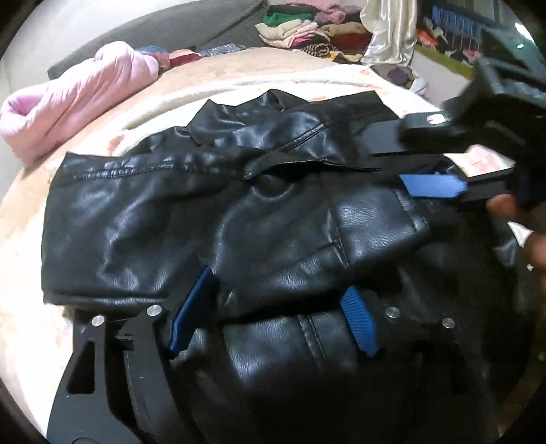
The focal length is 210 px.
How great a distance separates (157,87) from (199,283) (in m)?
0.957

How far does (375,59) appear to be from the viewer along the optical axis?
1.192 m

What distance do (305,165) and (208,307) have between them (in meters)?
0.127

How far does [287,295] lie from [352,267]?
3.5 centimetres

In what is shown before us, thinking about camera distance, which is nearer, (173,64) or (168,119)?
(168,119)

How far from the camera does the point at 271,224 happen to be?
138 mm

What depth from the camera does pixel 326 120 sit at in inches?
8.89

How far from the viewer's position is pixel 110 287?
10.3 cm

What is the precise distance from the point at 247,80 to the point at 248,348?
57.5cm

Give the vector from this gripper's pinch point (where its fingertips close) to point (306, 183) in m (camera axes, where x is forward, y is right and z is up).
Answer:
(0.028, 0.027, 0.062)

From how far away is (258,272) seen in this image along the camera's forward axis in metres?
0.114

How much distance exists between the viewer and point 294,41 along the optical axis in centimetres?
113.5

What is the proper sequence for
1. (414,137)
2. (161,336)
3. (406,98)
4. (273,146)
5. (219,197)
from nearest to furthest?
1. (161,336)
2. (414,137)
3. (219,197)
4. (273,146)
5. (406,98)

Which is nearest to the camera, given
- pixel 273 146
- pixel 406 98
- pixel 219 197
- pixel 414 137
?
pixel 414 137

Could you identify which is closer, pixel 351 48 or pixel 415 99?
pixel 415 99

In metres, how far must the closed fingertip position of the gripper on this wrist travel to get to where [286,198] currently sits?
0.056

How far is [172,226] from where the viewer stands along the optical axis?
13.7cm

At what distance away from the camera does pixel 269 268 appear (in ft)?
0.371

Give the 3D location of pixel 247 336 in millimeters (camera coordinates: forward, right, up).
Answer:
(97, -12, -61)

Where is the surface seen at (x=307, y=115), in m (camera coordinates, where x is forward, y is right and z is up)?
(0.229, 0.043, 0.124)

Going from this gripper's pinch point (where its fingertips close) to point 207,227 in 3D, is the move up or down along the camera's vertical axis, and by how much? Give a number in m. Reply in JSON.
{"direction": "up", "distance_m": 0.029}

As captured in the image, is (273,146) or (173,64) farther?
(173,64)

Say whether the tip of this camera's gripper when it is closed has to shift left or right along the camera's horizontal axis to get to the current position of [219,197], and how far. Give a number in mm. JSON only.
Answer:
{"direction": "left", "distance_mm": 39}

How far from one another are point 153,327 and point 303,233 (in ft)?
0.295

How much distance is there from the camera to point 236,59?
92.3 centimetres

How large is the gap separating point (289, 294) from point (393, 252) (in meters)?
0.057

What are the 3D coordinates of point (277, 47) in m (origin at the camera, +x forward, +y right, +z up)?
(1.277, 0.050, 1.389)
